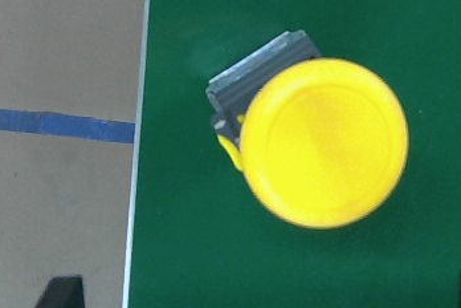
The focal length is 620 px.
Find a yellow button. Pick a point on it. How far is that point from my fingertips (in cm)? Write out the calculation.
Where the fingertips would meet: pixel (267, 286), depth ≈ 16.0 cm
Yellow button: pixel (323, 133), depth ≈ 15.6 cm
Forward = object depth − fingertip depth = 15.6 − 16.0 = -0.4 cm
Right of the fingertips ≈ 1.4 cm
Down from the fingertips ≈ -4.0 cm
Distance = √(forward² + right² + down²) = √((-0.4)² + 1.4² + (-4.0)²) = 4.3 cm
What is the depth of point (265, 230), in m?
0.218
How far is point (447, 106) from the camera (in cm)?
21.4
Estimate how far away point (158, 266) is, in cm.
21.7
